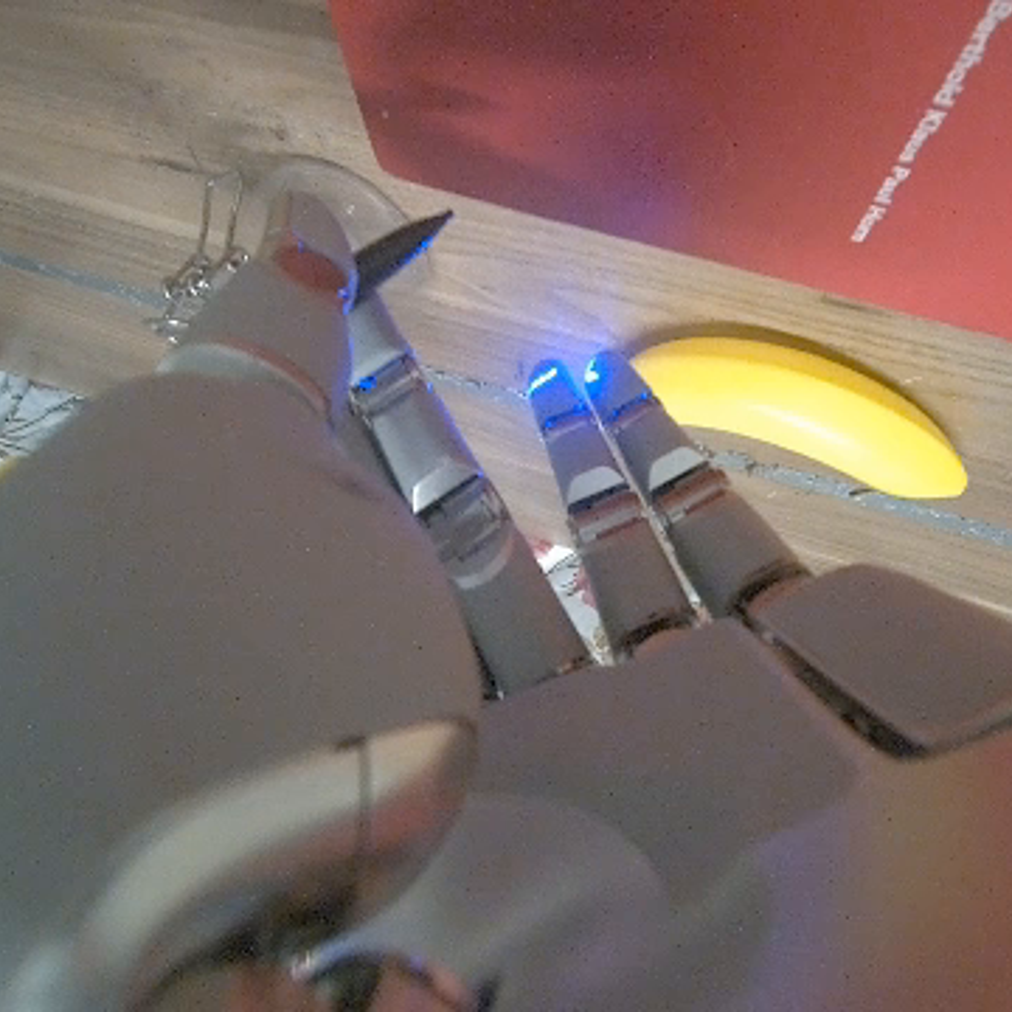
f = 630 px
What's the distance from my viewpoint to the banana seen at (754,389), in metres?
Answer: Approximately 0.250 metres.
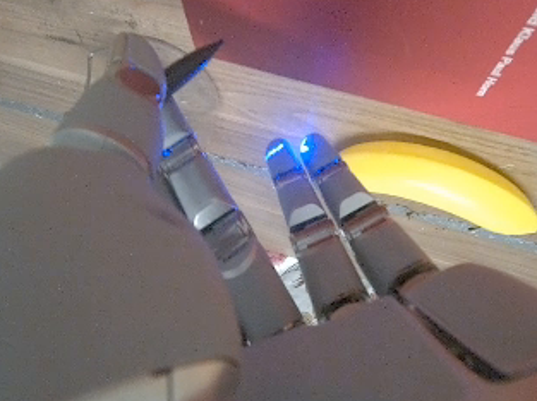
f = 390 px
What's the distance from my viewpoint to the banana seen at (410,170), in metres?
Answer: Approximately 0.256 metres.
